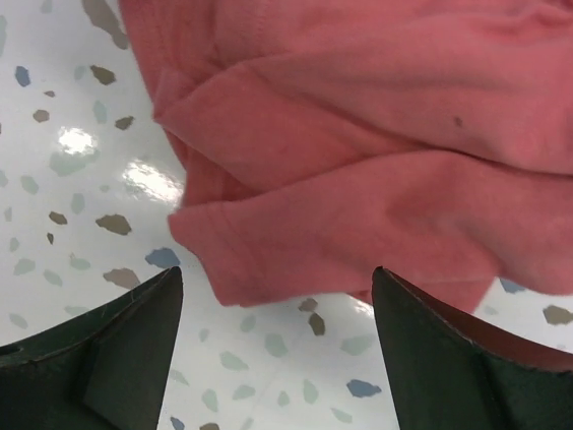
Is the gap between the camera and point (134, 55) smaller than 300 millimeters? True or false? true
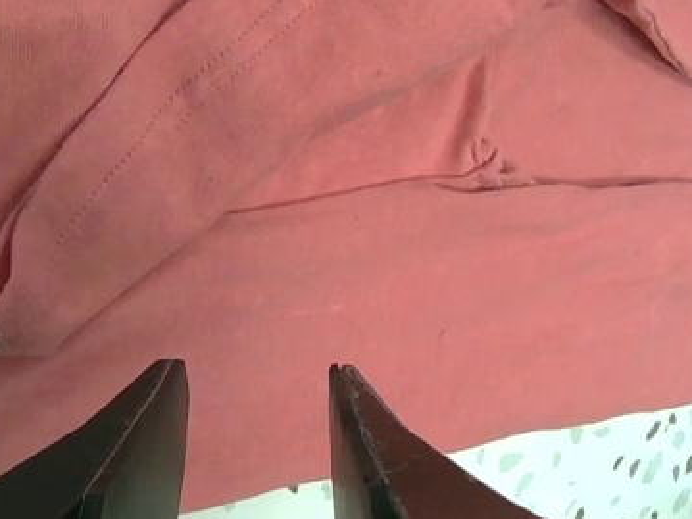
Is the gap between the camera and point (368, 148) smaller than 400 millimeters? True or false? true
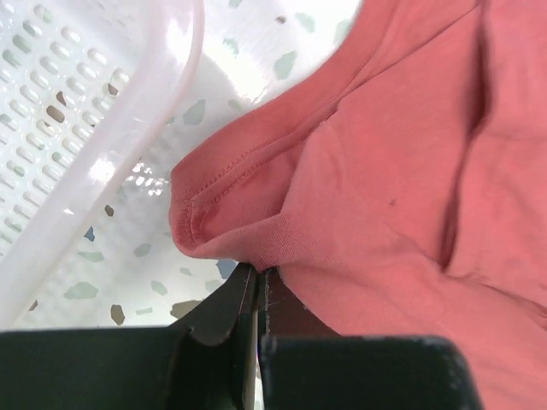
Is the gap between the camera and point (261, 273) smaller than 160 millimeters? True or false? true
